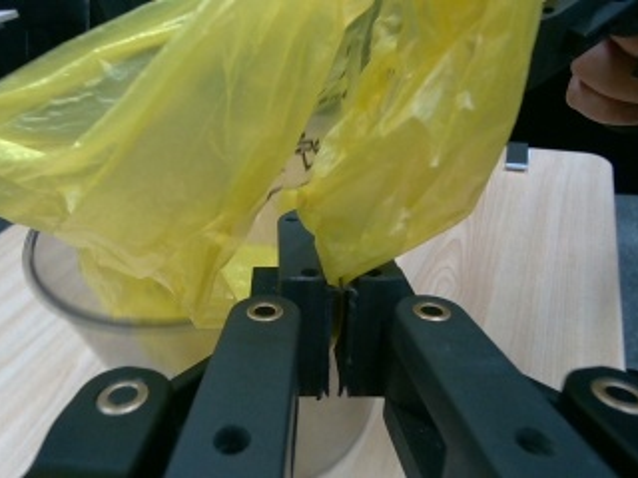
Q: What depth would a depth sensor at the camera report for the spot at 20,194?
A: Somewhere near 10.2 cm.
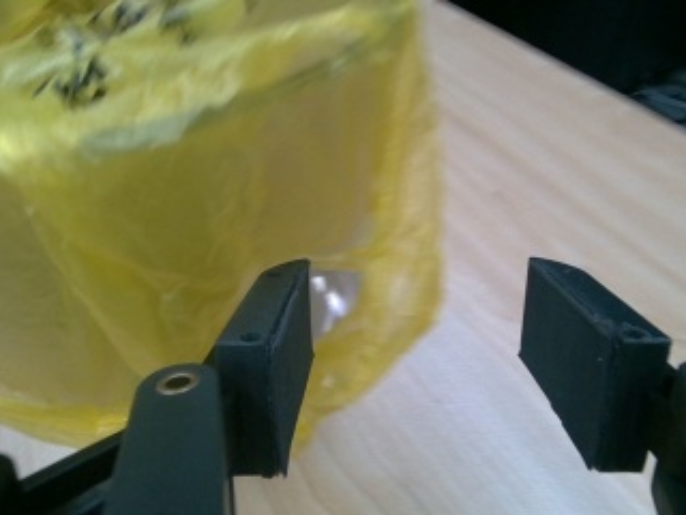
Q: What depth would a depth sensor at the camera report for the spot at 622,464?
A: Somewhere near 7.1 cm.
